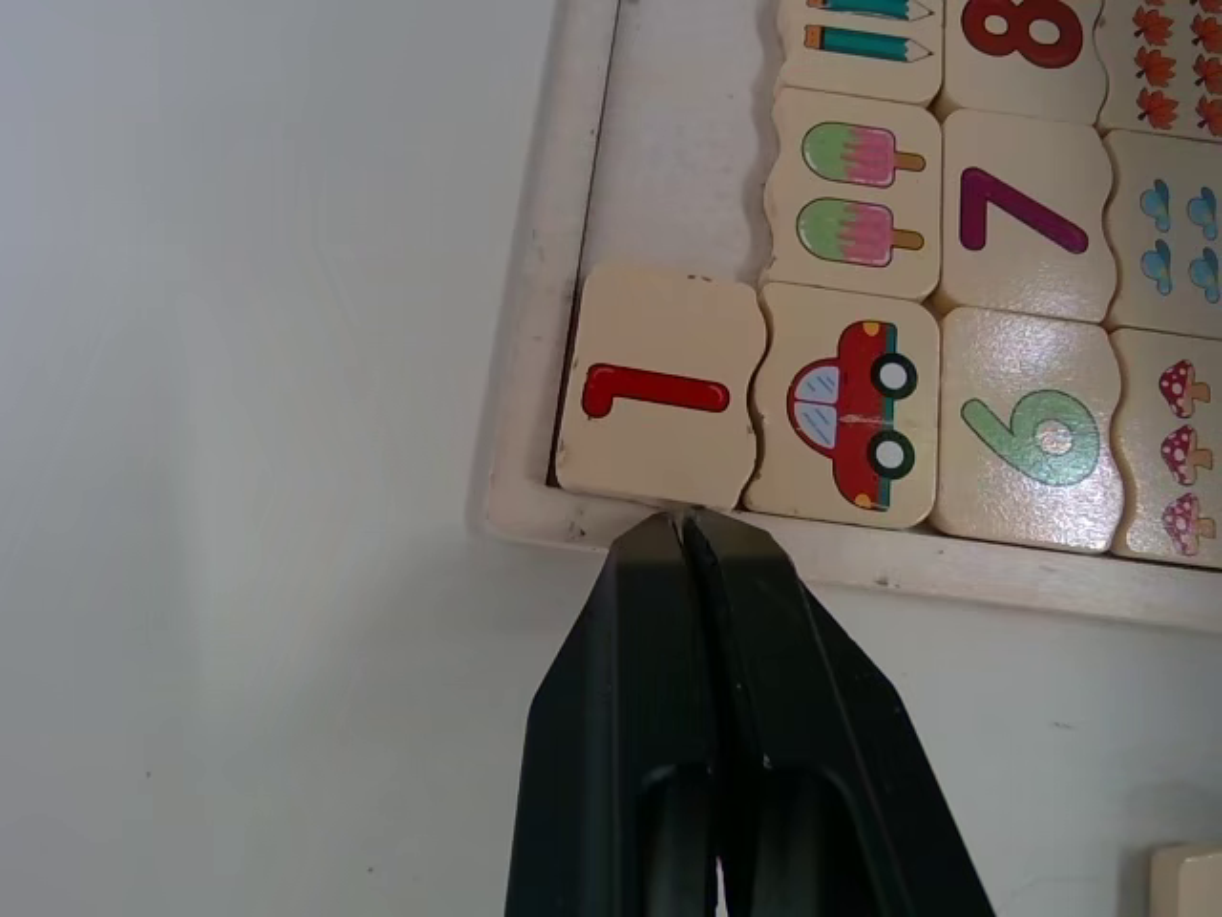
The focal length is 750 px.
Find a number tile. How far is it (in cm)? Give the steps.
Pixel: (1028, 476)
Edge pixels: (940, 425), (1108, 434)
Size in the image = sqrt((1108 - 940)^2 + (434 - 425)^2) = 168 px
Physical size ≈ 2.6 cm
Distance from the camera = focal length * physical size / size in the image = 750 * 2.6 / 168 = 11.6 cm
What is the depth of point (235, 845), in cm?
9.6
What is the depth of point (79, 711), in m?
0.10
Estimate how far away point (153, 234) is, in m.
0.12
